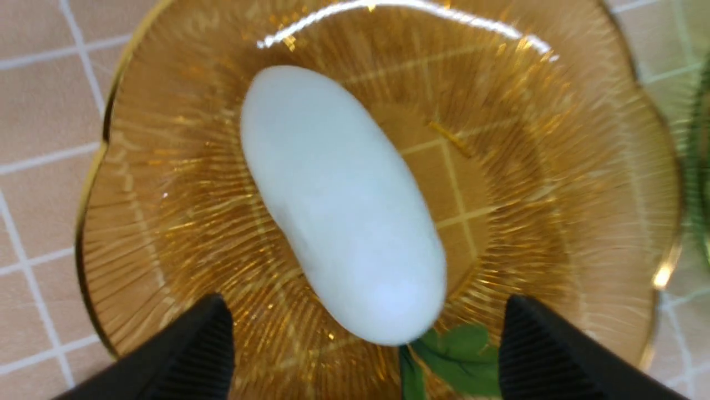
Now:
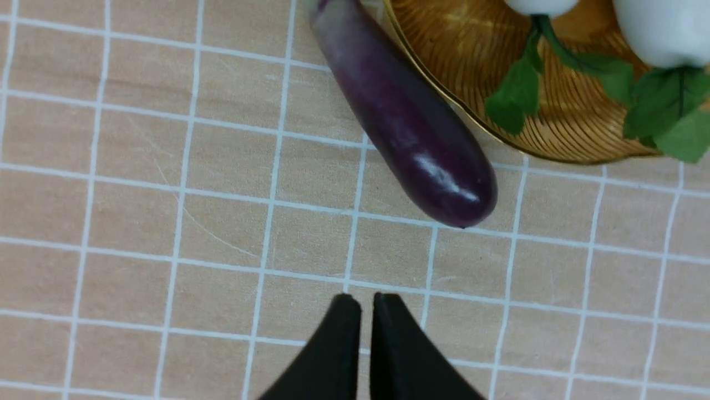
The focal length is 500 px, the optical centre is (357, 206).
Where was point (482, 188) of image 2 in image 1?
out of view
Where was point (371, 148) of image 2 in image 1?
out of view
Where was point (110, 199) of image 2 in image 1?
out of view
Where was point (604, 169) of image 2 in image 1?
out of view
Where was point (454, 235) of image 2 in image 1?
out of view
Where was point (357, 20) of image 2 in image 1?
out of view
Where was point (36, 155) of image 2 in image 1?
out of view
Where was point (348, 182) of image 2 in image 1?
out of view
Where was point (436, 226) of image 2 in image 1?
out of view
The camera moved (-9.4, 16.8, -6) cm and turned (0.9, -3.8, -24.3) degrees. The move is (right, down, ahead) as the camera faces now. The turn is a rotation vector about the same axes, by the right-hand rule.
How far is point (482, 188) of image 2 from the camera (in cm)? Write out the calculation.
Match in image 1: out of view, so can't triangulate
Depth by eye ≈ 25.7 cm
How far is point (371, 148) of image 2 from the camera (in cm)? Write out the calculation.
Match in image 1: out of view, so can't triangulate
Depth by eye ≈ 28.7 cm
